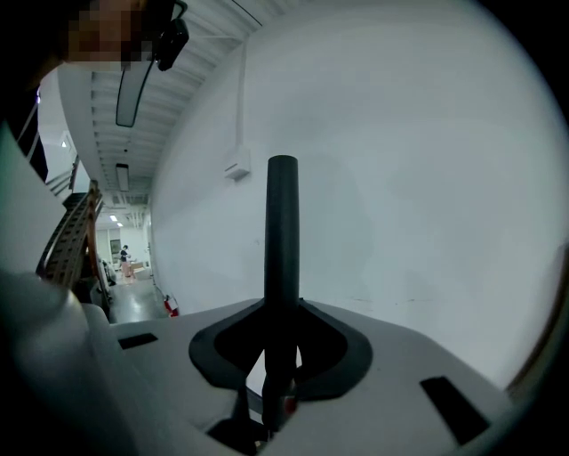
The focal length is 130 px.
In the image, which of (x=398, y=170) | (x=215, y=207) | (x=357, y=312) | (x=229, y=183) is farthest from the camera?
(x=215, y=207)

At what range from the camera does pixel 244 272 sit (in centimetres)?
45.1

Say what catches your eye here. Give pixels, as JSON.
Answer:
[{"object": "long black plastic nozzle", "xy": [281, 240]}]

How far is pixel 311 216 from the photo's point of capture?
12.03 inches

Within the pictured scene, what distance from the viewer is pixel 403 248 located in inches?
8.06

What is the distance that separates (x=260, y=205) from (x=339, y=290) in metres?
0.311

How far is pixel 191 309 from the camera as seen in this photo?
88.6cm

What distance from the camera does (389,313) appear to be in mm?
214

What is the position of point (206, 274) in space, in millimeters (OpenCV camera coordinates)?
(-408, 238, 625)

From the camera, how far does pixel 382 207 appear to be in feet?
0.732

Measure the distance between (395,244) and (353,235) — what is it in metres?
0.085

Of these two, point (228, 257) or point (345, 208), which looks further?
point (228, 257)

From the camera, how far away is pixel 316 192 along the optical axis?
296mm

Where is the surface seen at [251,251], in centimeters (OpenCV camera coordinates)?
(-10.8, 7.2, 42.3)

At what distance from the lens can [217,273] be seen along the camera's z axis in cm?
55.9

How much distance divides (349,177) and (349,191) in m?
0.029

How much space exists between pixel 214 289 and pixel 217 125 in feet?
2.702

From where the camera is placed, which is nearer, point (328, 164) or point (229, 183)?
point (328, 164)
